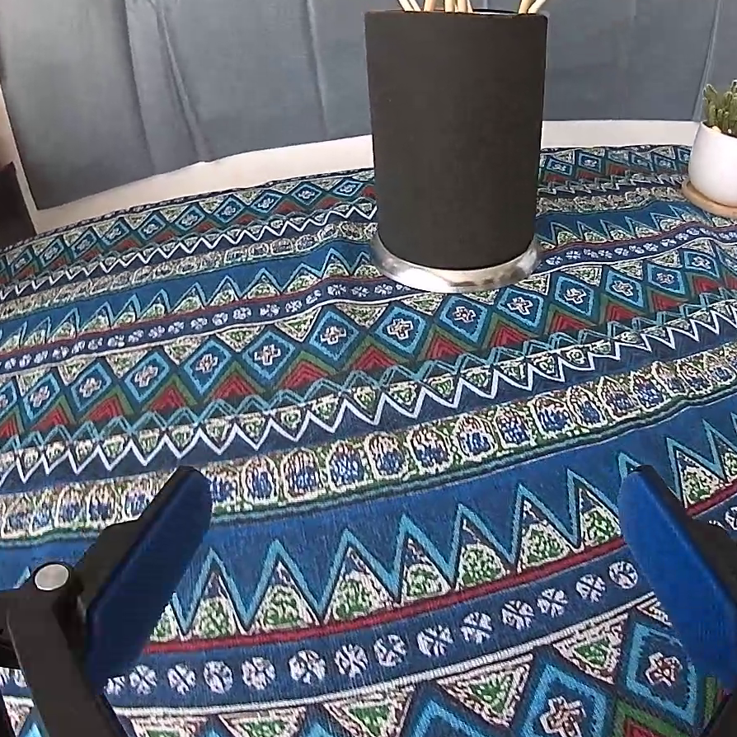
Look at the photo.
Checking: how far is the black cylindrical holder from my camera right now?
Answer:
10 inches
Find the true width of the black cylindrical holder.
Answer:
4 inches
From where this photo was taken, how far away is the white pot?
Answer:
15 inches
